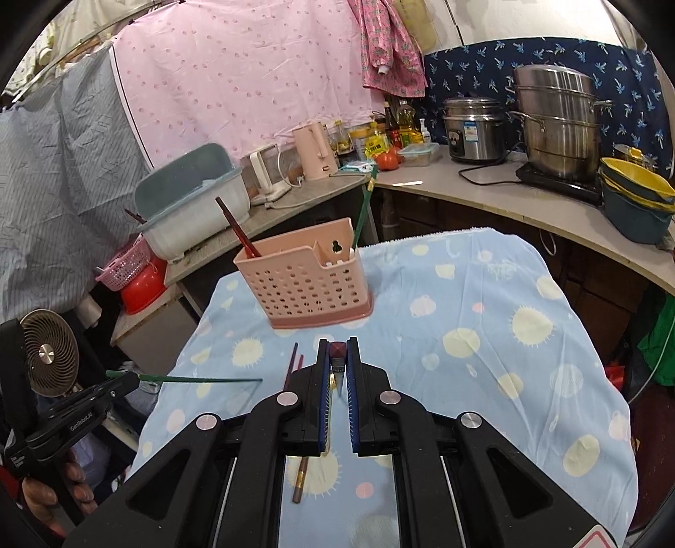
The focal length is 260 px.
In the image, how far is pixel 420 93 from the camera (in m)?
1.014

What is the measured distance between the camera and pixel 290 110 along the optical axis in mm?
982

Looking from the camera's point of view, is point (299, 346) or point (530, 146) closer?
point (299, 346)

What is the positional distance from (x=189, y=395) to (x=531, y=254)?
65.1 centimetres

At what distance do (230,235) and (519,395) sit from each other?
0.843m

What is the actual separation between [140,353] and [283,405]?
0.991 m

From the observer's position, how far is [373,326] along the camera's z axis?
396 mm

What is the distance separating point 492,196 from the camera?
58.6cm

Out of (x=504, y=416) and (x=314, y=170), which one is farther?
(x=314, y=170)

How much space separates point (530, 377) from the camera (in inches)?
9.36

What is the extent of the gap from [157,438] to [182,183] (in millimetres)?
910

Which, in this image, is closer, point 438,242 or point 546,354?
point 546,354

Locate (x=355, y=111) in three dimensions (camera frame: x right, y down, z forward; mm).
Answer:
(83, -904, 1161)

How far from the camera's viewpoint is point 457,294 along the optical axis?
1.268 feet

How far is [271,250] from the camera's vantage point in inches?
17.01

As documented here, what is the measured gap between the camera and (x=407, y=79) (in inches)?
39.41

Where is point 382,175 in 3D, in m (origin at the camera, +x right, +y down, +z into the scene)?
(0.165, -0.417, 0.945)
